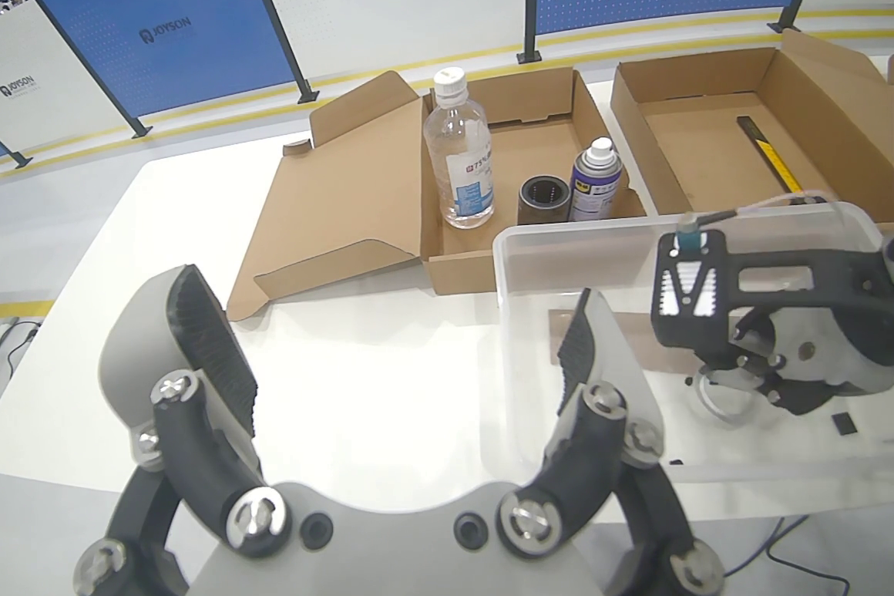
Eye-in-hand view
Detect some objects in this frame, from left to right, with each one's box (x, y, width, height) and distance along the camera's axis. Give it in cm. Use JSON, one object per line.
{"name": "open cardboard box", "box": [227, 67, 380, 254], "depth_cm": 47.4}
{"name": "clear plastic bottle", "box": [424, 67, 70, 162], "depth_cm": 35.8}
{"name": "clear plastic bin", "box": [483, 204, 411, 277], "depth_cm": 35.4}
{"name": "black cylinder", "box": [517, 175, 54, 50], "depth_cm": 39.1}
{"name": "spray can", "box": [569, 136, 54, 85], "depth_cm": 34.3}
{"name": "white ring", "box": [693, 372, 67, 54], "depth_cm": 29.3}
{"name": "yellow utility knife", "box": [737, 116, 65, 77], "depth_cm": 39.8}

